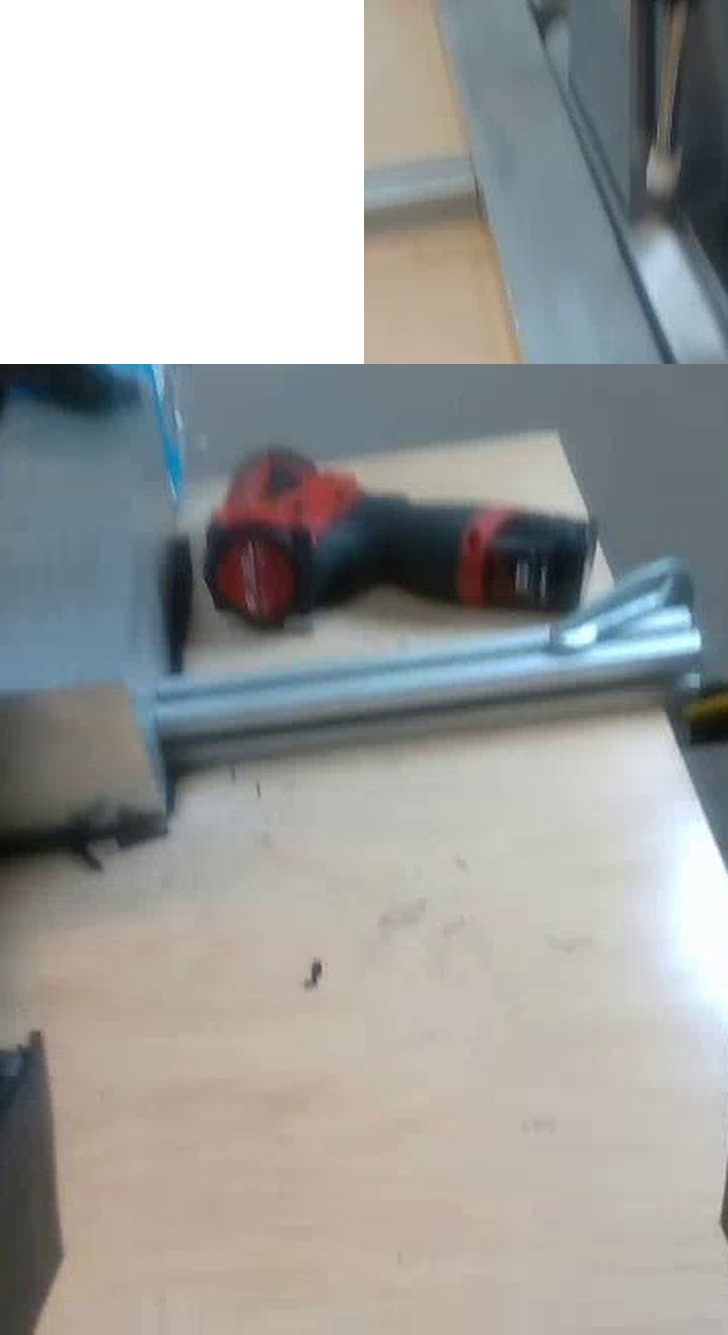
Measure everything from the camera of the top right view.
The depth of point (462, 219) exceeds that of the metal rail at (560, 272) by 9.5 cm.
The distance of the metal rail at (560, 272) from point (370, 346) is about 9.9 cm.
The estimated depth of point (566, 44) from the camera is 59.0 cm.
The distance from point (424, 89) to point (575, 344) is 26.9 cm.
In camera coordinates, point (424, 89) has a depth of 64.7 cm.
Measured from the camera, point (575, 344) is 42.0 cm away.
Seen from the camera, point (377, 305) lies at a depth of 50.8 cm.
